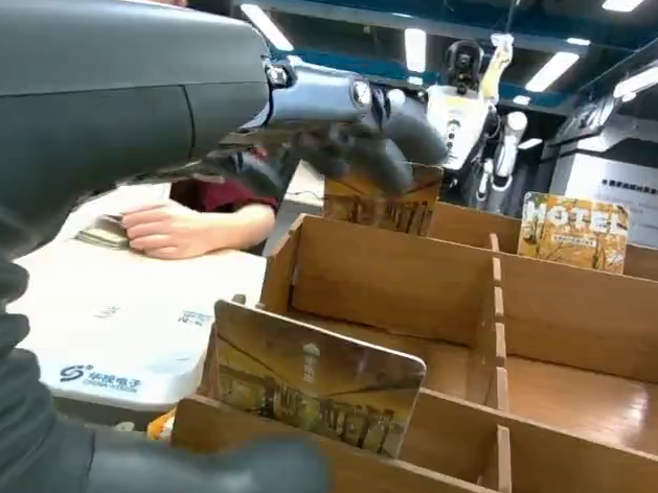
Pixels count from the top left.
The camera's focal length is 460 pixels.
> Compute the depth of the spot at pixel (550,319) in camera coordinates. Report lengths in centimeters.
19.9
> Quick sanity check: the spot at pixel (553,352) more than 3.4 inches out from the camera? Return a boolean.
true
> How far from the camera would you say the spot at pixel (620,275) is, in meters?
0.198
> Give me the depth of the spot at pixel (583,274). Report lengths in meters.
0.192
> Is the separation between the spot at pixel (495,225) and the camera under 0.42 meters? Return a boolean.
true
